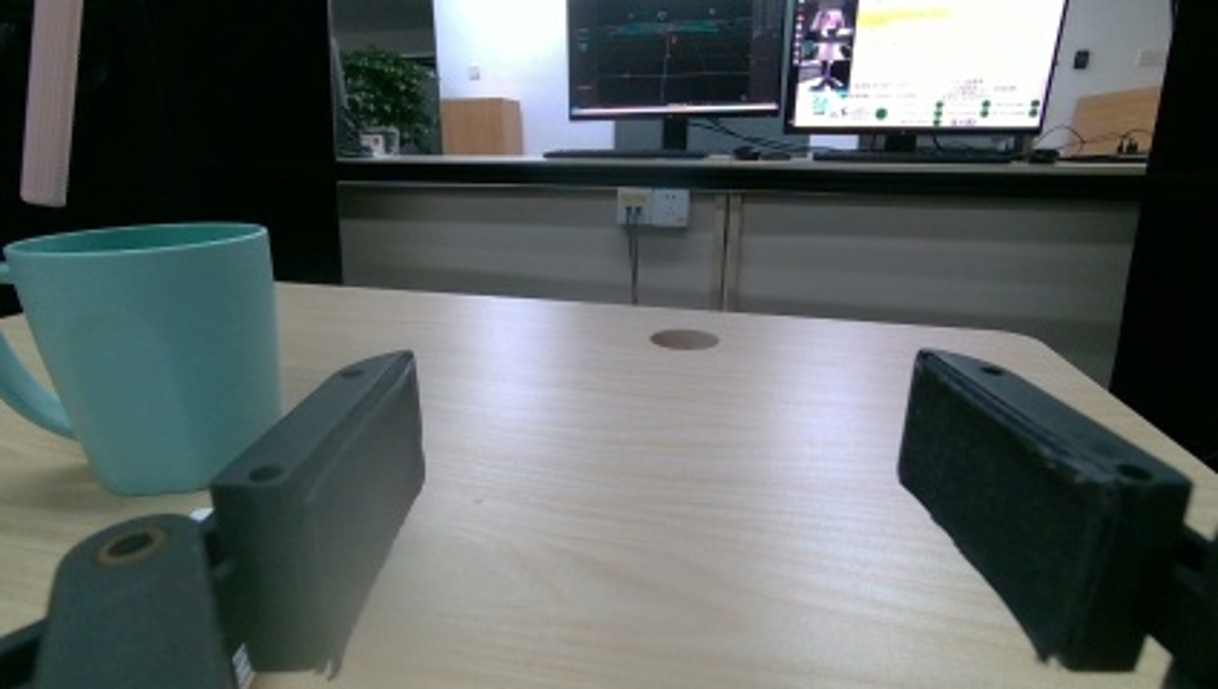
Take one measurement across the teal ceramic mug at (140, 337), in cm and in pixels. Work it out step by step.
Physical span ≈ 11.8 cm
Edges: (140, 228), (140, 492)
Span in the image = 492 - 228 = 264 px
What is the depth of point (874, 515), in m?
0.238
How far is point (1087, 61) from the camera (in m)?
2.709
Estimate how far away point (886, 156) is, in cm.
147.2
